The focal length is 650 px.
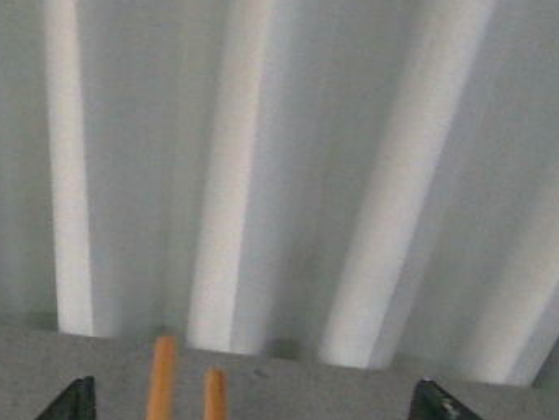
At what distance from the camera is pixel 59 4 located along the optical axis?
491mm

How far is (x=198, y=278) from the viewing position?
657 millimetres

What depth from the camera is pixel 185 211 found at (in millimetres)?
631

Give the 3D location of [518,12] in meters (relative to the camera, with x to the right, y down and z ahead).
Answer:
(0.179, -0.149, 0.538)

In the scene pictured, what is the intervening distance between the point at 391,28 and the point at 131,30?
208 millimetres

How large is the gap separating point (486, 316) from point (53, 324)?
46.5cm

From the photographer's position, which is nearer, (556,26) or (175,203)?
(556,26)

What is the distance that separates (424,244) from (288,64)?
0.719 ft

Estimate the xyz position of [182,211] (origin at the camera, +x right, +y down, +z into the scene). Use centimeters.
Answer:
(-9.5, 0.2, 63.4)

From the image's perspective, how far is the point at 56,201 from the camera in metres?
0.59

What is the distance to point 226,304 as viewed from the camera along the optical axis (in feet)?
2.15

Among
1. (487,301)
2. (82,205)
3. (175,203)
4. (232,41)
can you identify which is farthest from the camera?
(487,301)

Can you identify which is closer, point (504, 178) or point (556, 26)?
point (556, 26)

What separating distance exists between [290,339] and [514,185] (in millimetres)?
273

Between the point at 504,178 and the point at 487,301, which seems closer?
the point at 504,178

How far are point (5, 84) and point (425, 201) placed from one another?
0.39 m

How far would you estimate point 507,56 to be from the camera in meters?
0.56

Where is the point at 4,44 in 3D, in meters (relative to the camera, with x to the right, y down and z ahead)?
(-0.234, -0.141, 0.541)

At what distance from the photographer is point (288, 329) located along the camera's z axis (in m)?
0.71

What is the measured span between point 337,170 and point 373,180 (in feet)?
0.11

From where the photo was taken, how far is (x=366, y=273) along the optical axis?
649 millimetres

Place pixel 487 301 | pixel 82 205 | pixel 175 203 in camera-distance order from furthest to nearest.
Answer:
pixel 487 301 → pixel 175 203 → pixel 82 205

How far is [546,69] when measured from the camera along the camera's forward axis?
0.58 meters
